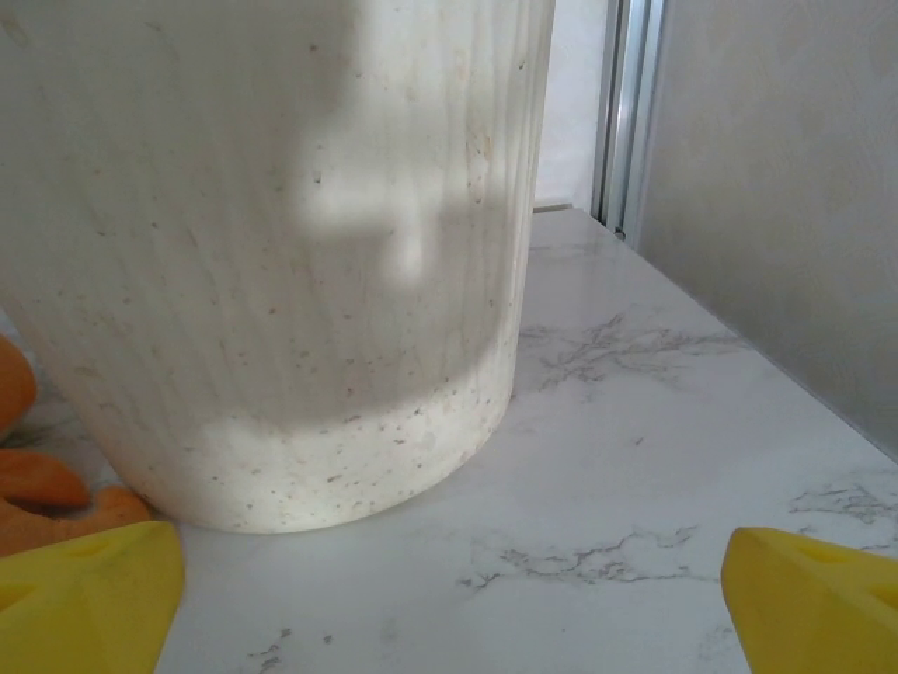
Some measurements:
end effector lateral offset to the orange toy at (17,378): left 20.9 centimeters
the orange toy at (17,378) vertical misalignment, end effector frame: down 5.4 centimeters
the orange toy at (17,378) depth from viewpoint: 26.2 centimeters
